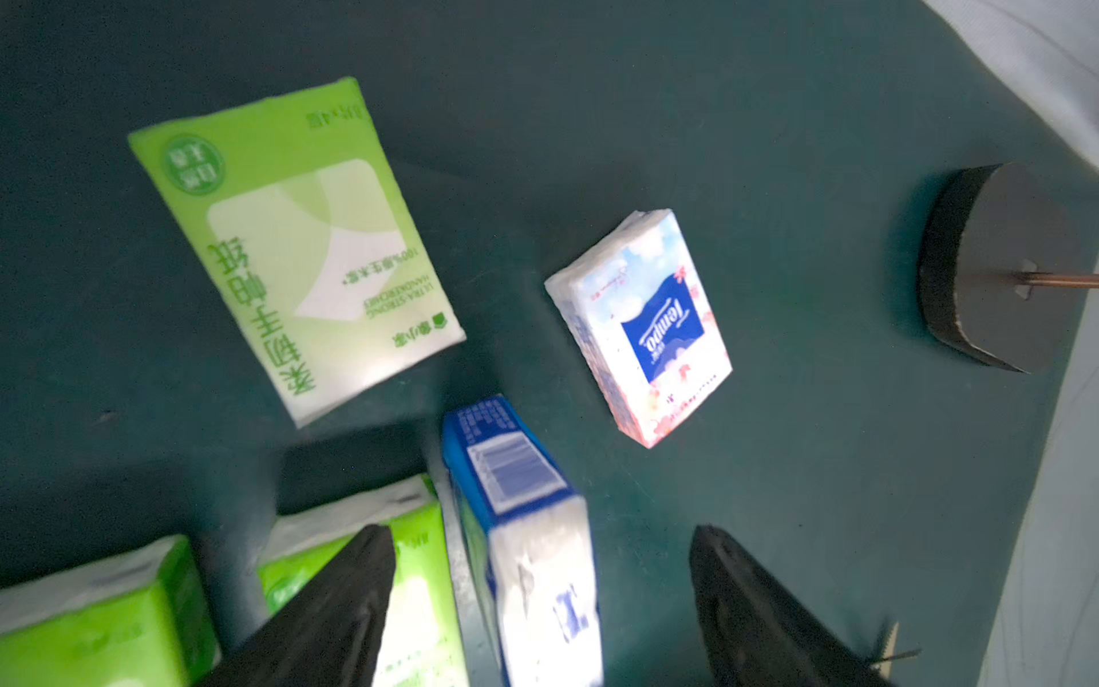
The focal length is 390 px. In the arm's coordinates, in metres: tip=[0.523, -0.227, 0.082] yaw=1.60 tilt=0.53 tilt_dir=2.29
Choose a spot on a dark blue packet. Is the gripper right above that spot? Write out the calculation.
Dark blue packet: at (505, 469)
Where the gripper would land: (544, 551)
Offset right in the picture ~ -0.007 m
Offset up in the picture ~ 0.016 m
Picture right, in the arm's axes = (cos(yaw), sin(yaw)) = (cos(1.60), sin(1.60)) = (-0.029, 1.000)
Picture up, in the arm's axes = (-sin(yaw), cos(yaw)) = (-1.000, -0.029)
Move = offset right * picture right + offset up * picture up = -0.007 * (-0.029, 1.000) + 0.016 * (-1.000, -0.029) = (-0.016, -0.007) m
Goal = tip + move = (0.523, -0.227) + (-0.016, -0.007) = (0.507, -0.234) m
Length of the move = sqrt((-0.016)**2 + (-0.007)**2) = 0.017 m
Lined up (within 0.02 m)? 0.017 < 0.02, so yes
